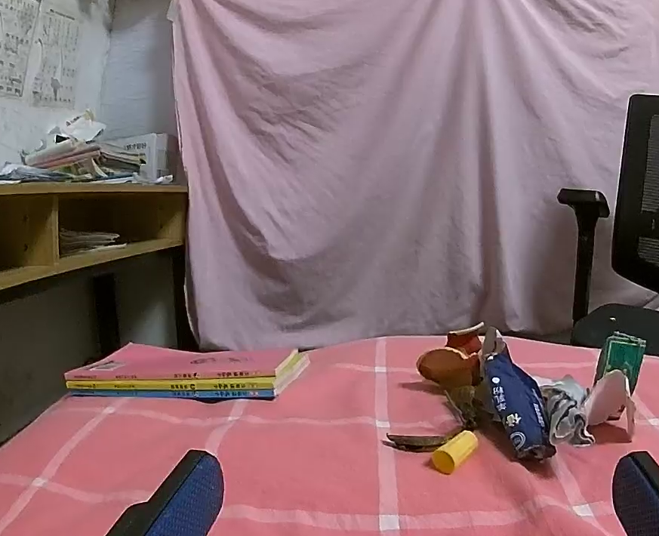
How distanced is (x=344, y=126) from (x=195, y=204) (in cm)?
42.6

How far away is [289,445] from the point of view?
274 mm

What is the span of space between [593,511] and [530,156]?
3.441 ft

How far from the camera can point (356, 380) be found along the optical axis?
382 mm

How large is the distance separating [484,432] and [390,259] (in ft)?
2.965

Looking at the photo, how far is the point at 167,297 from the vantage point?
129.1 centimetres

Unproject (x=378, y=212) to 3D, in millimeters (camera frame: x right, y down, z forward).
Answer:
(121, -140, 1156)

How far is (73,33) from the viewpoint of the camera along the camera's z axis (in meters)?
1.073

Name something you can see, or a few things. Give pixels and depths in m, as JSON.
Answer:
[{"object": "blue wrapper", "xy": [513, 408], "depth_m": 0.255}, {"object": "green packet", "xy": [623, 358], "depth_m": 0.250}, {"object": "orange-brown scrap", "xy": [448, 364], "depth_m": 0.344}, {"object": "dark peel-like strip", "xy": [418, 442], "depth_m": 0.262}, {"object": "small yellow cap", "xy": [454, 453], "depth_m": 0.238}, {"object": "hanging pink sheet", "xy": [411, 153], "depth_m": 1.132}]

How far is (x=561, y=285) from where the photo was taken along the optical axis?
1.078 meters

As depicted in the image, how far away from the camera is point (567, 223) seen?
3.511 ft

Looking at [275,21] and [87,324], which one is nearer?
[275,21]

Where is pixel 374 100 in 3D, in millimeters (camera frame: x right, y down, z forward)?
(103, -430, 1132)

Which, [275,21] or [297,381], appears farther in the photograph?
[275,21]

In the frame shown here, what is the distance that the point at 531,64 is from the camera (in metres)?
1.047

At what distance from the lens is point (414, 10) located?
108.7 cm

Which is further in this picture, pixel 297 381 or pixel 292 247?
pixel 292 247

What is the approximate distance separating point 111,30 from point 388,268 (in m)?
1.168
